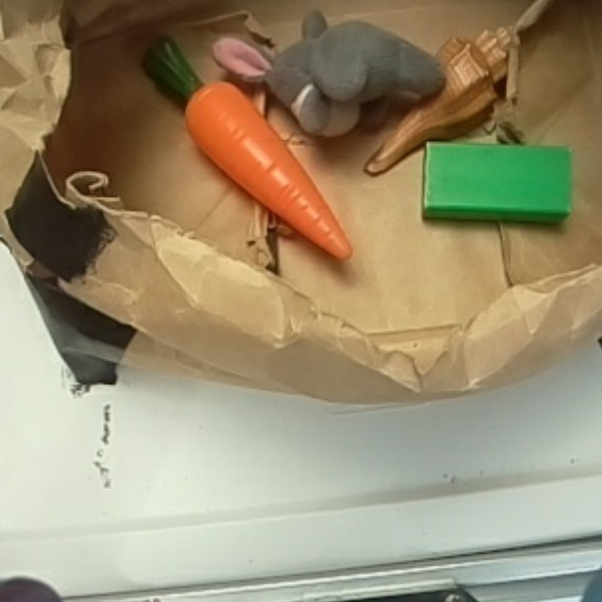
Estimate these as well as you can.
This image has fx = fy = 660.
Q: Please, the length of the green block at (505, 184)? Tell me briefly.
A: Roughly 6.0cm at its longest.
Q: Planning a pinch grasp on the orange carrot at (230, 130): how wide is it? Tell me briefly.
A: I'd estimate 2.6cm.
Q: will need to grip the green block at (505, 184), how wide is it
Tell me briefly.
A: 3.1cm
